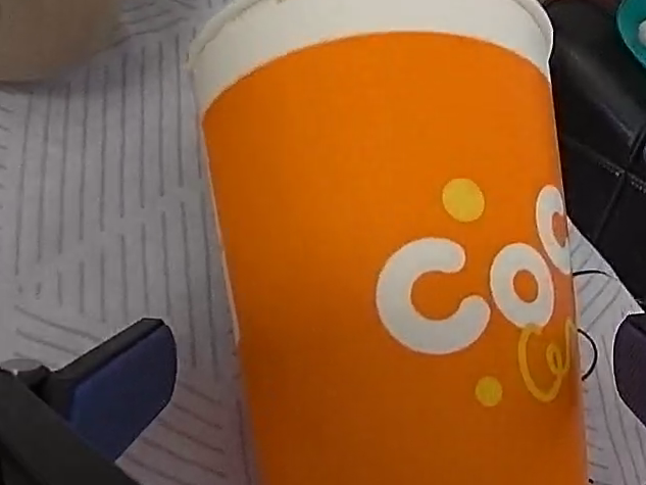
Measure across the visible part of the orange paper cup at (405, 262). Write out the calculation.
Real size ≈ 6.9 cm
Opposite edges: (225, 279), (570, 248)
Size in pixels = √((570 − 225)² + (279 − 248)²) = 346 px
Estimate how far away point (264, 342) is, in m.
0.138
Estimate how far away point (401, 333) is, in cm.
12.5
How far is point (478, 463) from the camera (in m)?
0.119
